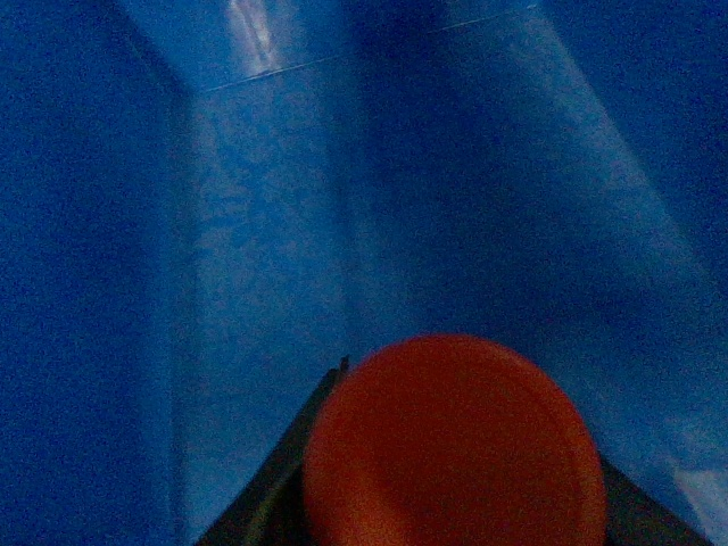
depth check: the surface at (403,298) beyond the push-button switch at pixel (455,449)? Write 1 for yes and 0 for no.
1
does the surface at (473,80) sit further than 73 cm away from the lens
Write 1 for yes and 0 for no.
0
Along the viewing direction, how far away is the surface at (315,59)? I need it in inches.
~15.1 in.
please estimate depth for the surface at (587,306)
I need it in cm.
~26.6 cm.
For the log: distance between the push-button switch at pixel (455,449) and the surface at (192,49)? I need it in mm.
~389 mm.
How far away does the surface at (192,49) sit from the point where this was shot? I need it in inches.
~14.0 in.
